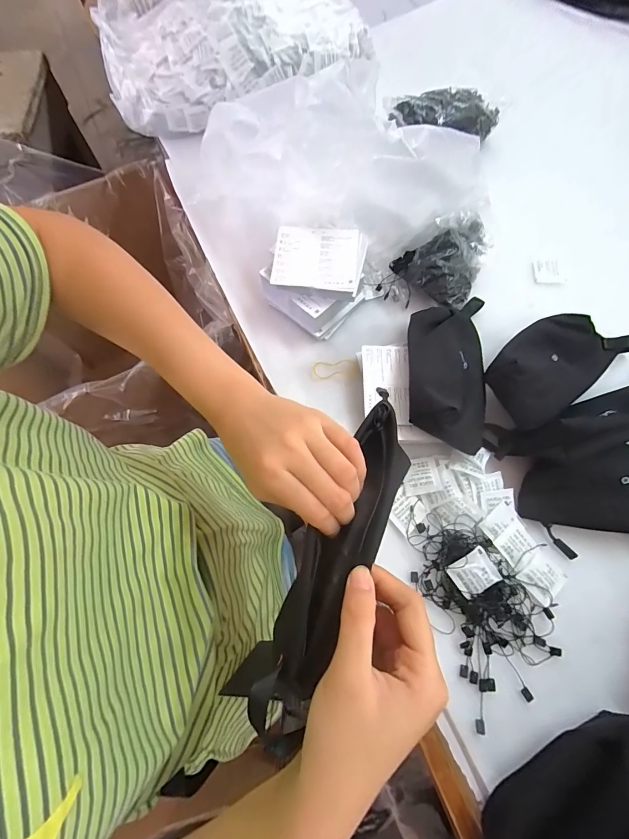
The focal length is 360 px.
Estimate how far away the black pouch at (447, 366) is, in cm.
40.7
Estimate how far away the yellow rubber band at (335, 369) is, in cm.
44.7
